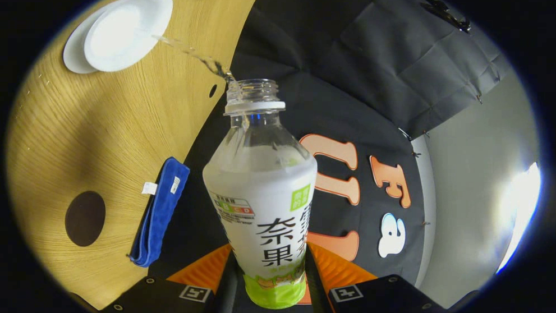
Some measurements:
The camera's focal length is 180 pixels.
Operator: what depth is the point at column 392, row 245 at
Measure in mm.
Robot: 584mm from the camera.
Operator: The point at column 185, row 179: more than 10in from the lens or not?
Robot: yes
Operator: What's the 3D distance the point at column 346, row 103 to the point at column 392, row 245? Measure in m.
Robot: Approximately 0.806m.
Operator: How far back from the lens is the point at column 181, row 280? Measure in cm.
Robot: About 6.9cm.
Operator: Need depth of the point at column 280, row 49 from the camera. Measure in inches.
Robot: I'd say 27.3in.
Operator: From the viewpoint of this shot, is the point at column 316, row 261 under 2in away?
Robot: no
